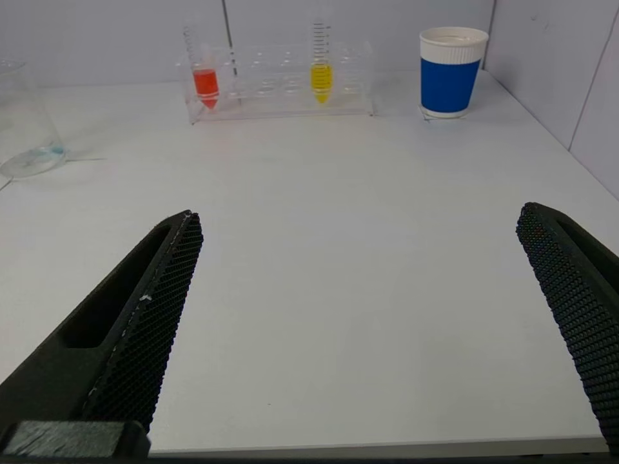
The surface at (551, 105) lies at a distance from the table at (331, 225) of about 30.8 cm.
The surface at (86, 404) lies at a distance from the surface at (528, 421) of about 21.9 cm.
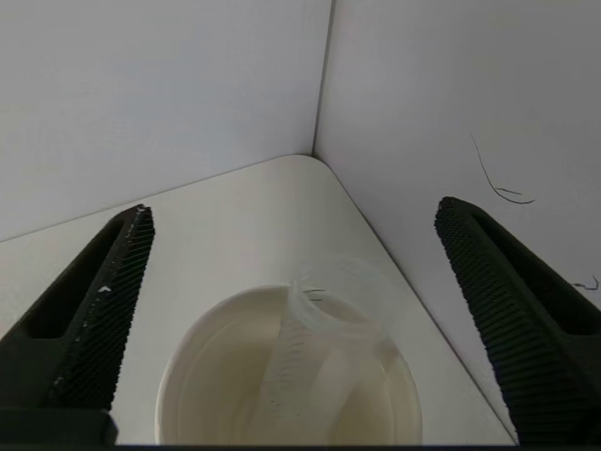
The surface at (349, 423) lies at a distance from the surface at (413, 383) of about 2.3 cm.
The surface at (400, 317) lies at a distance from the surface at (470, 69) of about 13.8 cm.
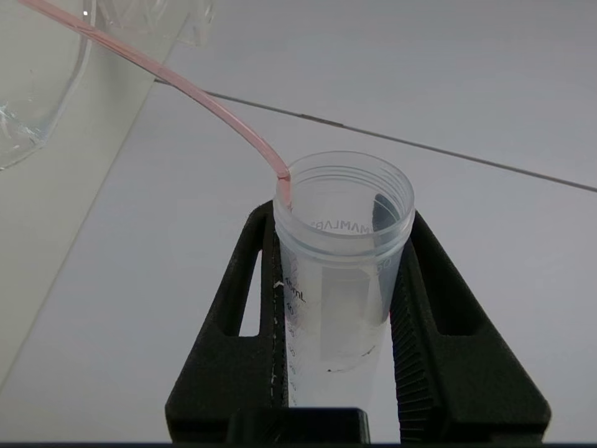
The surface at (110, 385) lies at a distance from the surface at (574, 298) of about 39.0 cm.
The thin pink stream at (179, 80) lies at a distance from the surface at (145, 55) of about 5.7 cm.
